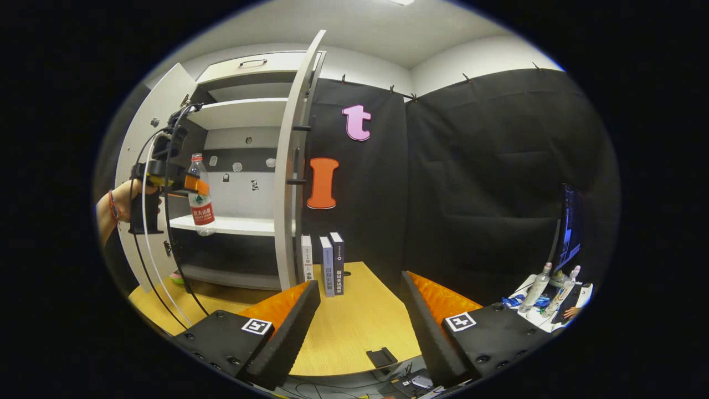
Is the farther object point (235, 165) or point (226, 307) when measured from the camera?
point (235, 165)

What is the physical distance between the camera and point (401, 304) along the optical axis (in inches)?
23.20

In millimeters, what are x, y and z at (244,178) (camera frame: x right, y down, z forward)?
(-476, -126, 647)

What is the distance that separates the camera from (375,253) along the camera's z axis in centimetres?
104.1

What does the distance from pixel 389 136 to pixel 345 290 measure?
0.99 metres

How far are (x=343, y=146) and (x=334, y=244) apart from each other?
2.037 ft

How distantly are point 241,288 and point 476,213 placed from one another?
1.16 m

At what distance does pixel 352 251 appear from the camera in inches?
39.22

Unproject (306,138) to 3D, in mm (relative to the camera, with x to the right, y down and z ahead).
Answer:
(-128, -196, 424)

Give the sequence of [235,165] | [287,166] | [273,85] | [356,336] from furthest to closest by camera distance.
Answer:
[235,165] → [273,85] → [356,336] → [287,166]

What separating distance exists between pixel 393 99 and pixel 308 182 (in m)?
0.87

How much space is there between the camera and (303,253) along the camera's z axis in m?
0.57

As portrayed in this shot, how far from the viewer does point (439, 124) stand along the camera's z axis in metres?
0.85

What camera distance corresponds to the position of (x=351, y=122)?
93.5cm

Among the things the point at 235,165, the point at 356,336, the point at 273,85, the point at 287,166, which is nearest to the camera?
the point at 287,166

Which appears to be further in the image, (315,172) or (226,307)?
(315,172)

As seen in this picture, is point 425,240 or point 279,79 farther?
point 425,240

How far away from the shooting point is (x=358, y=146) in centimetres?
95.9

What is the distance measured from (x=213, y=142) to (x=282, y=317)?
0.88 m

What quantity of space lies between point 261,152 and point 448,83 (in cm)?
155.0

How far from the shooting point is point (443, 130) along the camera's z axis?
84.1cm

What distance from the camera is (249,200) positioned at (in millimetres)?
662

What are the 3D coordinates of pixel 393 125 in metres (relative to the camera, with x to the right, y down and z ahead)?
(0.247, -0.570, 1.013)
